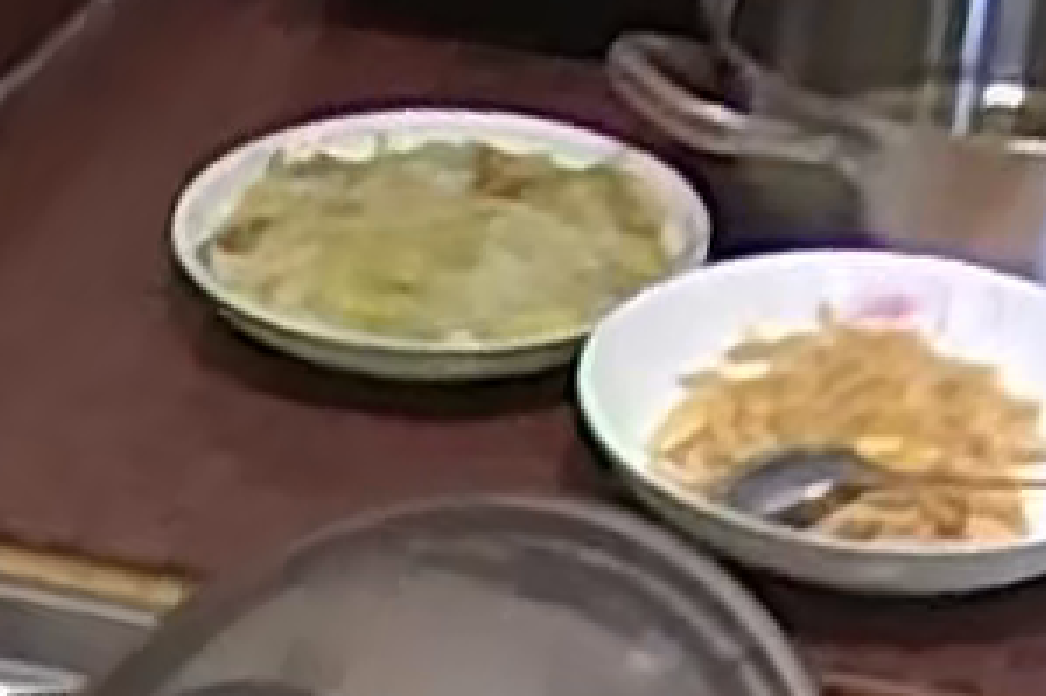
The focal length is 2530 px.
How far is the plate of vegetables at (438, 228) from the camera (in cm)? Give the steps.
Opposite edges: (167, 238), (712, 238)
Real size ≈ 21.6 cm
Size in the image = 712 - 167 = 545 px
Depth = focal length · real size / size in the image = 2530 · 21.6 / 545 = 100.3 cm
